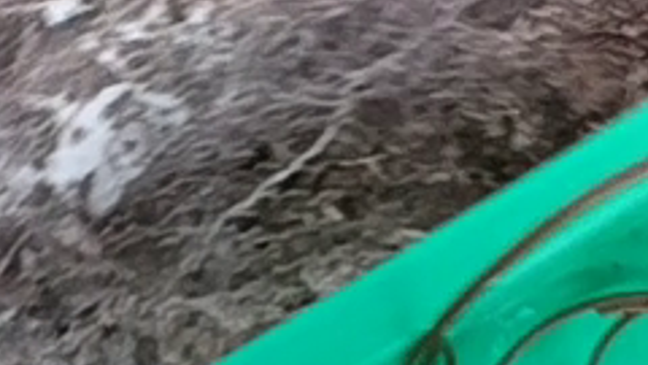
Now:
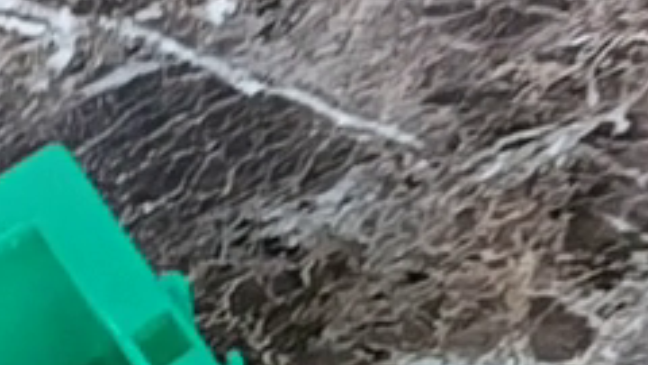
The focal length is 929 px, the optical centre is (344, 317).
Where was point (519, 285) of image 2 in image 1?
out of view
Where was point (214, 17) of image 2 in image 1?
out of view
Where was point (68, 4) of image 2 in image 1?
out of view
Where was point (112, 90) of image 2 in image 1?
out of view
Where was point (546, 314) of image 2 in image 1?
out of view
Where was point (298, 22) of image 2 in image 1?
out of view
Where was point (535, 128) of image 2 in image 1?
out of view
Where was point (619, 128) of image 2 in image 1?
out of view
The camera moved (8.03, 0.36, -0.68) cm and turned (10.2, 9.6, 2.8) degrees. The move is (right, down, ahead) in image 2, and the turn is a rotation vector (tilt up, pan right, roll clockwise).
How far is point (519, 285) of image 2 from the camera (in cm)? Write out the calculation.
Same point in image 1: out of view, so can't triangulate
Estimated depth ~ 21.6 cm
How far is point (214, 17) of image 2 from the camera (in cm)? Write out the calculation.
Same point in image 1: out of view, so can't triangulate
Estimated depth ~ 22.7 cm
